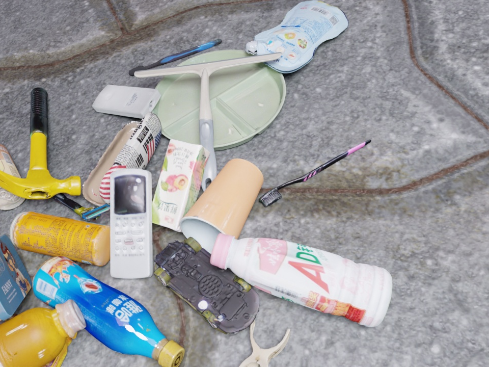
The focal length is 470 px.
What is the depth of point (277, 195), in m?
0.661
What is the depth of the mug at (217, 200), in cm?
63.6
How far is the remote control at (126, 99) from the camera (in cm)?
82.2
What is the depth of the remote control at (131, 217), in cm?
63.8
